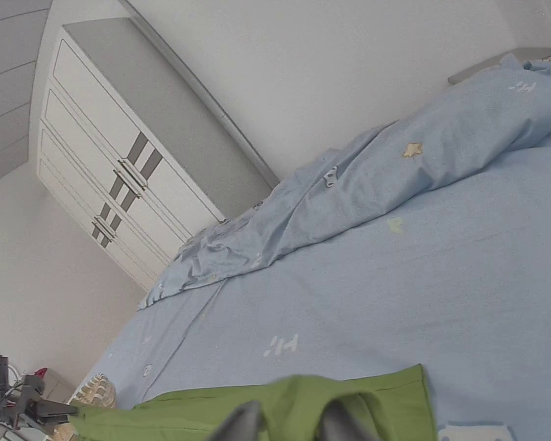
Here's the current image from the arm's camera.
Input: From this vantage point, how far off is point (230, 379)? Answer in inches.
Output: 11.4
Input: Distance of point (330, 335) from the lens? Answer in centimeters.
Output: 25.1
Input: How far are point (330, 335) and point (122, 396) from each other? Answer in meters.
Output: 0.548
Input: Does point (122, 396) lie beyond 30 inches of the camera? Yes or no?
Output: No
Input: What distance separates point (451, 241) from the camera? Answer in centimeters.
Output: 24.7
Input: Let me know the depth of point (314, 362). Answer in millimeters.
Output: 232
